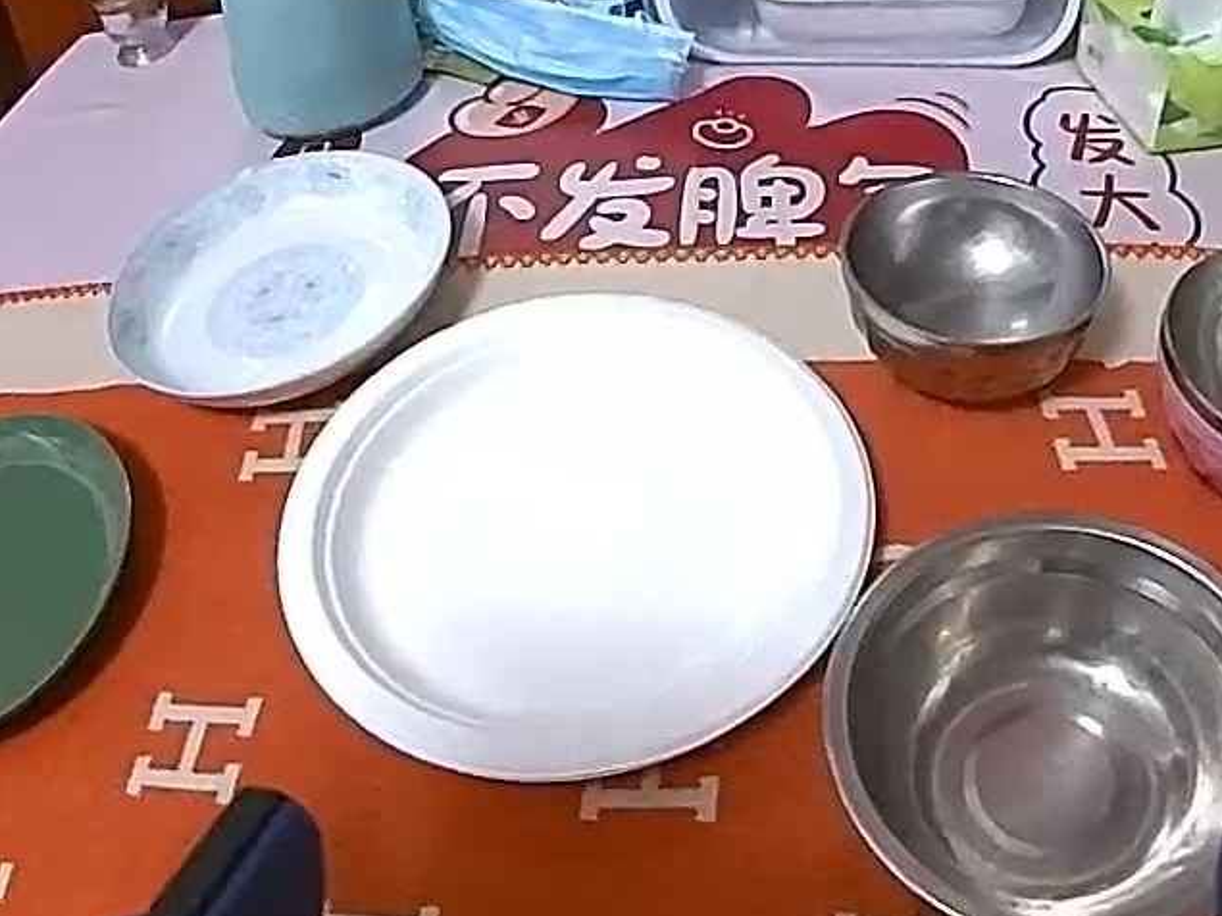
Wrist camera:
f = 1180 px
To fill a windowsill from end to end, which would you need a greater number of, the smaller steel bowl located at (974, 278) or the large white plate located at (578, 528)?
the smaller steel bowl
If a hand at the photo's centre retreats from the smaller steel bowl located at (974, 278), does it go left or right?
left
